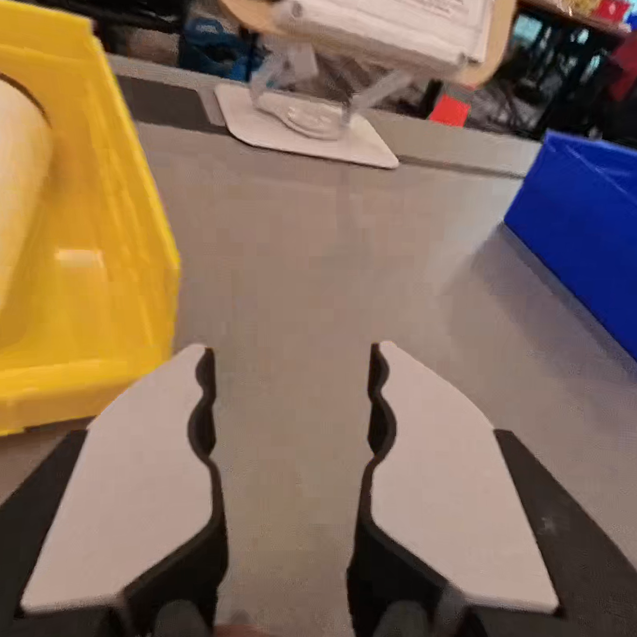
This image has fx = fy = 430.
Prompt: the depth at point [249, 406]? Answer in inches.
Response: Somewhere near 10.1 in.

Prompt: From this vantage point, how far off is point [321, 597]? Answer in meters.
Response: Close to 0.188 m.

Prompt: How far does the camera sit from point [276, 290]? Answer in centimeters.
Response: It's about 34.4 cm away.

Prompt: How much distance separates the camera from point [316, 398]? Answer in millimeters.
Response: Its depth is about 277 mm.

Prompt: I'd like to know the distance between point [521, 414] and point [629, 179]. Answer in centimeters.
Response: Roughly 45.6 cm.

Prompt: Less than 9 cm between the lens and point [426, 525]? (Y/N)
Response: Y

